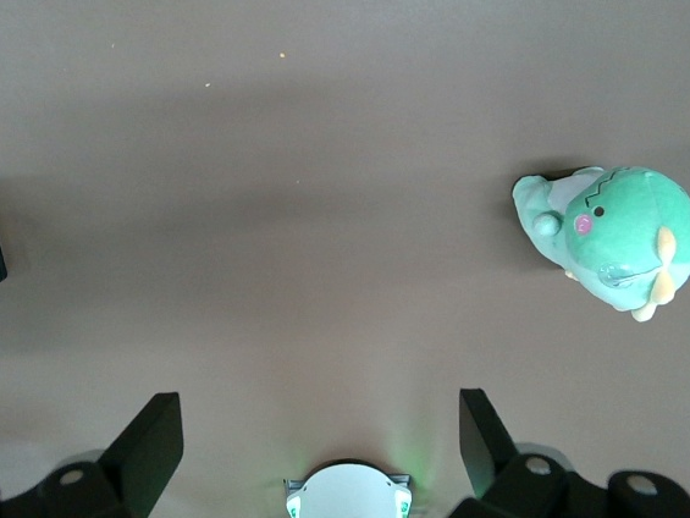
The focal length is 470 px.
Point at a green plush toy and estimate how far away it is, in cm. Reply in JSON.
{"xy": [622, 230], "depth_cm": 37.3}
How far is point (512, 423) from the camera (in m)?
0.667
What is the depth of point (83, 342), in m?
0.604
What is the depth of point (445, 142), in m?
0.511
